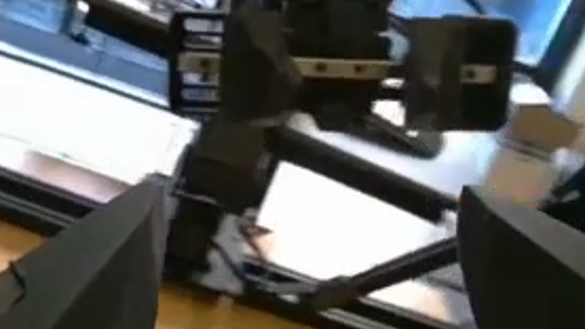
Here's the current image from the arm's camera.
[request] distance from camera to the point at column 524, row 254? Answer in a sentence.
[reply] The camera is separated from the point at column 524, row 254 by 8.6 centimeters.
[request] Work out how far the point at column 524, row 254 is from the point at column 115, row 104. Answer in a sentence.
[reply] The actual distance between the point at column 524, row 254 and the point at column 115, row 104 is close to 327.4 centimeters.
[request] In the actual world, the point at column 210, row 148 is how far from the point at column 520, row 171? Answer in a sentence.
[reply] The actual distance between the point at column 210, row 148 and the point at column 520, row 171 is close to 290.5 centimeters.
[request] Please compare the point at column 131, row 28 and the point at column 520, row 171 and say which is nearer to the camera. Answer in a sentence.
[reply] In this photo, of the point at column 131, row 28 and the point at column 520, row 171, the one closer to the camera is the point at column 131, row 28.
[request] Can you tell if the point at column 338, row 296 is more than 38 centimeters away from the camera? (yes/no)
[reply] Yes
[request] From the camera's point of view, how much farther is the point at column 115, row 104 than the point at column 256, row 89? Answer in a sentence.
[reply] Seen from the camera, the point at column 115, row 104 lies further off than the point at column 256, row 89 by about 286.7 centimeters.
